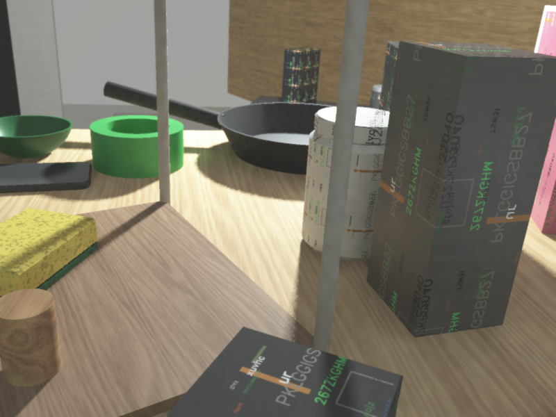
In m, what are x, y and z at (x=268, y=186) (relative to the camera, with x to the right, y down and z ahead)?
(-0.011, -0.025, 0.624)

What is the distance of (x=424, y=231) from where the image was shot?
34.7cm

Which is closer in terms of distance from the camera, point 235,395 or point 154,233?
point 235,395

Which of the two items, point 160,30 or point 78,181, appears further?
point 78,181

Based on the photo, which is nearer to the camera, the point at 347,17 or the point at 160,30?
the point at 347,17

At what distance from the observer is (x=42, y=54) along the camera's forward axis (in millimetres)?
2413

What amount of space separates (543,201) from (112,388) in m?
0.451

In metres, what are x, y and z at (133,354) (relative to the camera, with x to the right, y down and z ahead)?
(-0.086, 0.087, 0.321)

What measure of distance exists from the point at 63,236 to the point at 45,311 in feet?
0.410

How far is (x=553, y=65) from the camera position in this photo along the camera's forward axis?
31.4 cm

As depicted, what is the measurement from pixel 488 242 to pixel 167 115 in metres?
0.309

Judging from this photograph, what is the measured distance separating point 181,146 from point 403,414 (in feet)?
1.456

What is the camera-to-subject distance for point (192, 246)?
456 mm

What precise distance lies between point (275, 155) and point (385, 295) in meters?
0.294

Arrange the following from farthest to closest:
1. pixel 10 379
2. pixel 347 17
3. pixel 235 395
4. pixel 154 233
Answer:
pixel 154 233 > pixel 10 379 > pixel 347 17 > pixel 235 395

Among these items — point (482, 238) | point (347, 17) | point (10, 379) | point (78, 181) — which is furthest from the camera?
point (78, 181)

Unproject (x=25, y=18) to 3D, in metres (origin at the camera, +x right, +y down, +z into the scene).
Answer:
(-1.095, -0.824, 2.346)

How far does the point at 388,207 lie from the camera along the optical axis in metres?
0.391

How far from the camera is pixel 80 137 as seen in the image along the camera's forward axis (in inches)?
30.02

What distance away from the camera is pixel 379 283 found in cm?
41.2

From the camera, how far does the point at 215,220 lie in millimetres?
527

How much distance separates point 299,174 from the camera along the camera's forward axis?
2.197ft

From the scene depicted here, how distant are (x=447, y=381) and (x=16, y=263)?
286 mm
